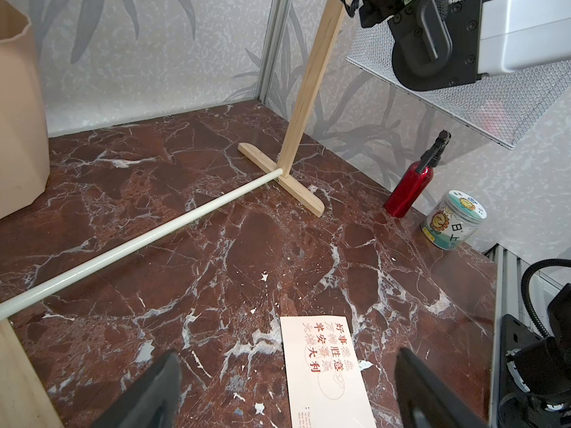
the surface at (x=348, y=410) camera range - 289 mm
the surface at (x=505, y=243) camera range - 610 mm
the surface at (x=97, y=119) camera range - 512 mm
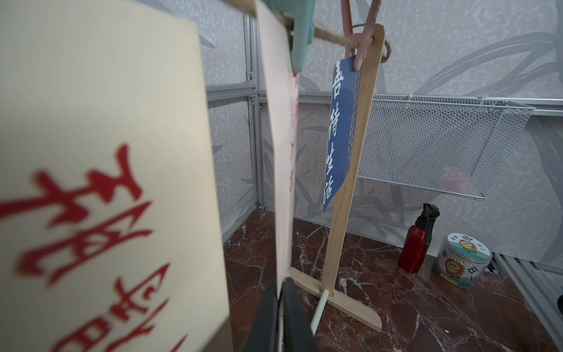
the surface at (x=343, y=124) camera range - 201 mm
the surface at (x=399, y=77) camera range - 492 mm
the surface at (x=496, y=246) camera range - 543 mm
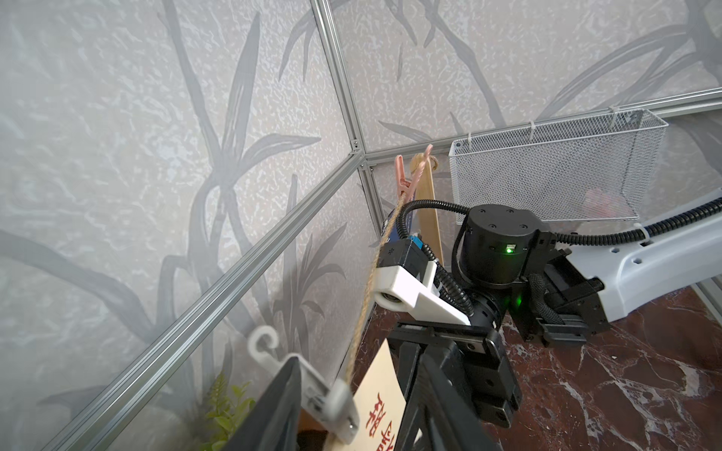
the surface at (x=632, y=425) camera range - 415 mm
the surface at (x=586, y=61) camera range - 497 mm
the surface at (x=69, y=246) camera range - 250 mm
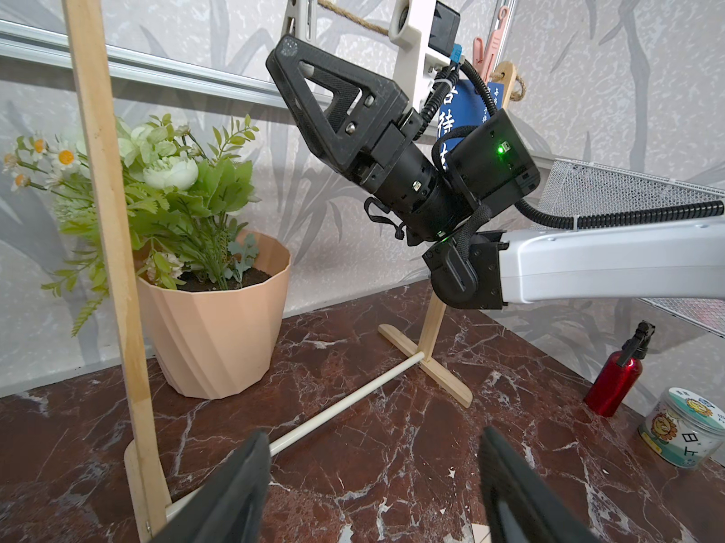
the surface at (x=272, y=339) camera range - 470 mm
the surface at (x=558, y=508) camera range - 62 mm
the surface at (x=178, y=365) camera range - 401 mm
